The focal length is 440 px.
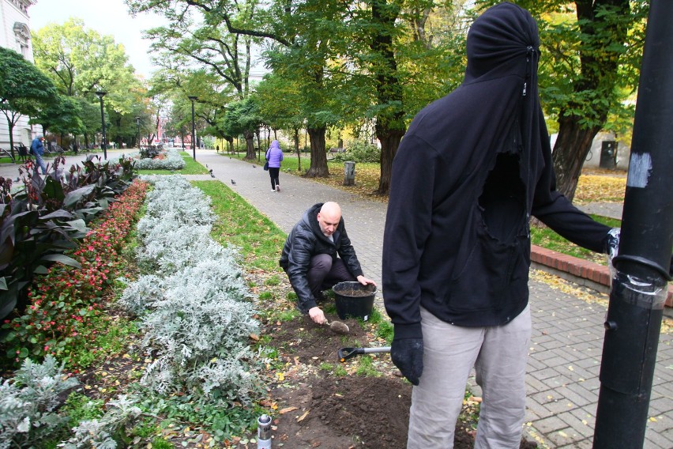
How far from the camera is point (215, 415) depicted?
2.74m

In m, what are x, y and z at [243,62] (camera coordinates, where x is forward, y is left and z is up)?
(34.78, 7.29, 12.68)

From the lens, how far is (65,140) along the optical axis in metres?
43.5

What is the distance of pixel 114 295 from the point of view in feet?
14.9

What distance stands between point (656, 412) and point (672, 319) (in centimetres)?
183

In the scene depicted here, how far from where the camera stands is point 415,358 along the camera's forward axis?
5.42 ft

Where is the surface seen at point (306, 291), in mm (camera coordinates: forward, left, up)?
(3762, 258, -567)

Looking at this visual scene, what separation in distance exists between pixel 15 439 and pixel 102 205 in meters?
4.45

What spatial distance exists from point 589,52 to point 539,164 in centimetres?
576

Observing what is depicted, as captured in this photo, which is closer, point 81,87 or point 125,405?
point 125,405

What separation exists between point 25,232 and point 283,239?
4.42 meters

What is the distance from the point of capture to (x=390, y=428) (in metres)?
2.64

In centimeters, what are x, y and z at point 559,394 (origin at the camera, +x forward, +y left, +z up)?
(314, -158, -121)

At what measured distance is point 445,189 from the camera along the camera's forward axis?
5.39ft

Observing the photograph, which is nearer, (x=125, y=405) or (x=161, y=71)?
(x=125, y=405)

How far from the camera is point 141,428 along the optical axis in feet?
8.35

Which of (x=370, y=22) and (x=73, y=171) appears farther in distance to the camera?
(x=370, y=22)

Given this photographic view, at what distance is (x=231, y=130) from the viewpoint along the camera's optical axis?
110 feet

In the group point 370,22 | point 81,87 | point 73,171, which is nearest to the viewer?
point 73,171

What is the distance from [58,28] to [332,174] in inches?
1764

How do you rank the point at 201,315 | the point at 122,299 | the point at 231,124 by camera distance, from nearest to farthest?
1. the point at 201,315
2. the point at 122,299
3. the point at 231,124

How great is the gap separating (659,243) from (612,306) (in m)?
0.24

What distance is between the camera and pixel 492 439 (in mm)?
1973
